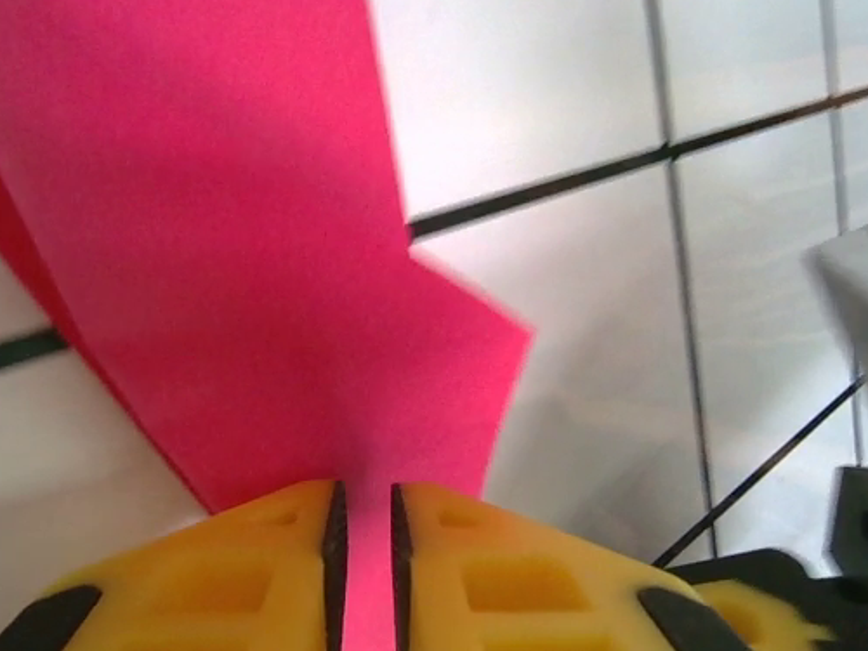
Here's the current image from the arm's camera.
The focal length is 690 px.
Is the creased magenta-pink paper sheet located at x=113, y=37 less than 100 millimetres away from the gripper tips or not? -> Yep
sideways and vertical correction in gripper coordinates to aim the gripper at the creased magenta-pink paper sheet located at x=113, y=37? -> Left: 34 millimetres; up: 59 millimetres
